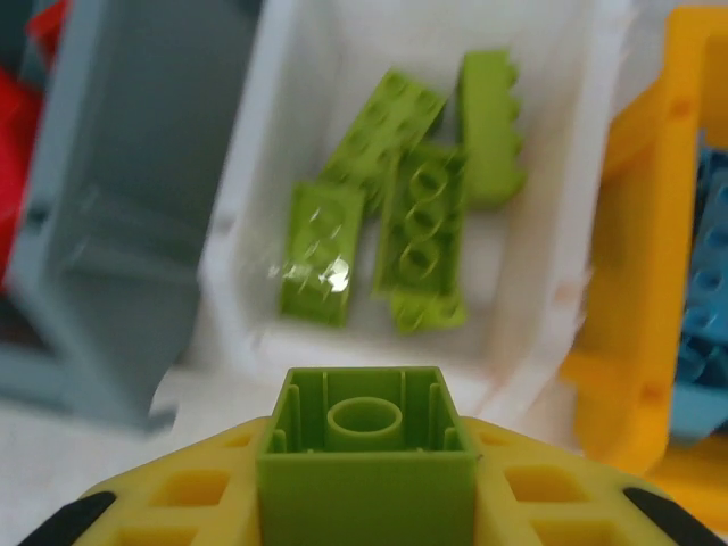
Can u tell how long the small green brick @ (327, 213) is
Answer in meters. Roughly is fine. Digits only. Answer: 0.06
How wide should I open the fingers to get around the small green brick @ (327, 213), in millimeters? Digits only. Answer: 30
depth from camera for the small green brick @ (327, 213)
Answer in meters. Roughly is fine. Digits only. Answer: 0.20
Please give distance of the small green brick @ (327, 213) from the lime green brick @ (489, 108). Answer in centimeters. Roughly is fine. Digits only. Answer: 8
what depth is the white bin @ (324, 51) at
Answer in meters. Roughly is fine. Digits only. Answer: 0.19
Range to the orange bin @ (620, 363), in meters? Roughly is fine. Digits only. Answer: 0.14
